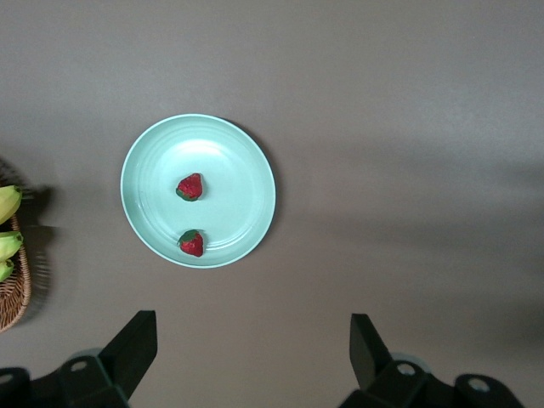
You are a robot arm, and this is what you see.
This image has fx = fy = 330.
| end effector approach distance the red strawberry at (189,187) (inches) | 9.9 |
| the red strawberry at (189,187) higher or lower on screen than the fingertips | higher |
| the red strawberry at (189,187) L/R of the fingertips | left |
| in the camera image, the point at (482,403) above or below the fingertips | below |
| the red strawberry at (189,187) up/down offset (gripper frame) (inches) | 2.6 up |
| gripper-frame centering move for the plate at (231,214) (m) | 0.047 to the left, then 0.029 up |
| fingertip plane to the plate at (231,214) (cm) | 27.9 |
